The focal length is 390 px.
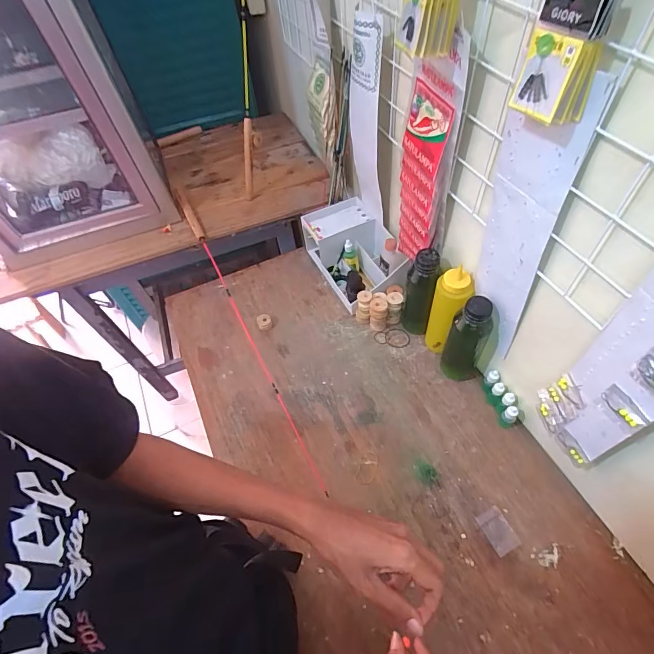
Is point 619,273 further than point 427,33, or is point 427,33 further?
point 427,33

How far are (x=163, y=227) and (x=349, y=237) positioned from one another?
41.3 centimetres

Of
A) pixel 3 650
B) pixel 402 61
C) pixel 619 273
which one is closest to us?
pixel 3 650

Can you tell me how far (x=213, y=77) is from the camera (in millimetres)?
1077

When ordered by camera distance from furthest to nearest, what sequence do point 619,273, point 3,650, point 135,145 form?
point 135,145
point 619,273
point 3,650

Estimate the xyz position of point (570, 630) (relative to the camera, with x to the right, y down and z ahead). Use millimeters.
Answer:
(318, 395, 486)

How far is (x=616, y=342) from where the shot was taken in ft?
1.303

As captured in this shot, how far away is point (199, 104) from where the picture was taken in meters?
1.122

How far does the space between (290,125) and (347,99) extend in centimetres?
38.7

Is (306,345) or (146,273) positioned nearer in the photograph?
(306,345)

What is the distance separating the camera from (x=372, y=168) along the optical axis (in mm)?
797

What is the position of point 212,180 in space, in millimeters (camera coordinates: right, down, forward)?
(-286, -371, 1009)

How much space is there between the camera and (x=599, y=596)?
50.4cm

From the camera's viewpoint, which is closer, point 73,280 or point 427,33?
point 427,33

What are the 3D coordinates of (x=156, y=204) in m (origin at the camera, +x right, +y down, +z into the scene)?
(-0.367, -0.266, 0.874)

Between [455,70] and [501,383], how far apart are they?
46.7 cm

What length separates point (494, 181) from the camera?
0.485 meters

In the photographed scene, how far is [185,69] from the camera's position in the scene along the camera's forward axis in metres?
1.050

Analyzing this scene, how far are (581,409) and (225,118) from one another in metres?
1.124

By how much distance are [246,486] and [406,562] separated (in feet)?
0.551

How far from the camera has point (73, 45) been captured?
65.5 cm

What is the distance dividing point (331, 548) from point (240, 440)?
1.196ft

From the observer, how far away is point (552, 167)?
0.391 metres
